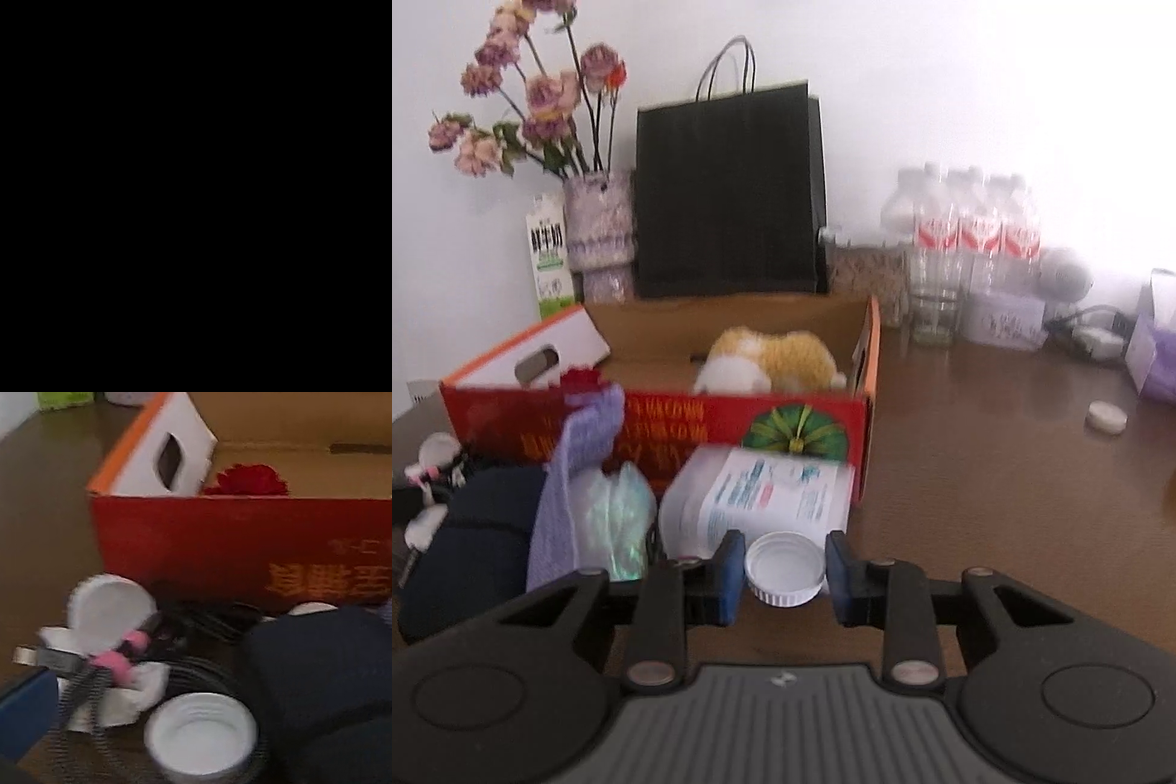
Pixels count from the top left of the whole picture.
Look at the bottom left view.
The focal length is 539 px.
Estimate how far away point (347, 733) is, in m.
0.174
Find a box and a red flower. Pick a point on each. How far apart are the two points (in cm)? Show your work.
Box: pixel (378, 553), depth: about 25.6 cm
Red flower: pixel (245, 480), depth: about 35.5 cm
Difference in the image plane: about 7.7 cm
Depth difference = 35.5 - 25.6 = 9.9 cm
Total distance = sqrt(difference in the image plane^2 + depth difference^2) = sqrt(7.7^2 + 9.9^2) = 12.5 cm
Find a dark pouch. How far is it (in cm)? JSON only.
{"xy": [328, 689], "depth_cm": 19.3}
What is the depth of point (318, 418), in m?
0.455
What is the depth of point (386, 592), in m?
0.269
